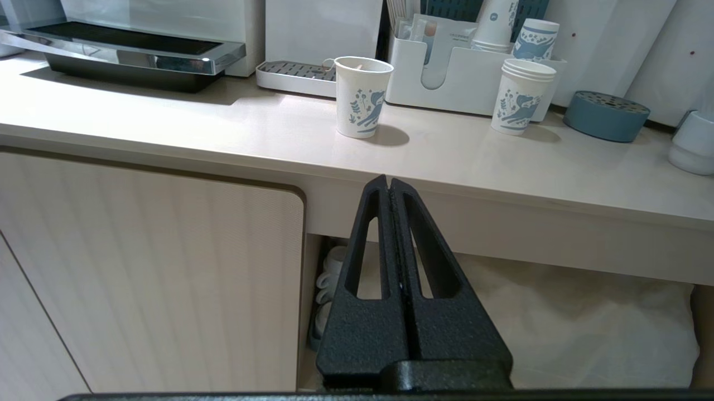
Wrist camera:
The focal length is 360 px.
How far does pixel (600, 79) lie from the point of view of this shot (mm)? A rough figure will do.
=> Pixel (600, 79) lies at roughly 660 mm from the camera.
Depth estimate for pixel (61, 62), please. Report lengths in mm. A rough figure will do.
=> The camera is separated from pixel (61, 62) by 519 mm.
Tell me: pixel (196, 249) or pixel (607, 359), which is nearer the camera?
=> Between pixel (196, 249) and pixel (607, 359), the one more in the foreground is pixel (196, 249).
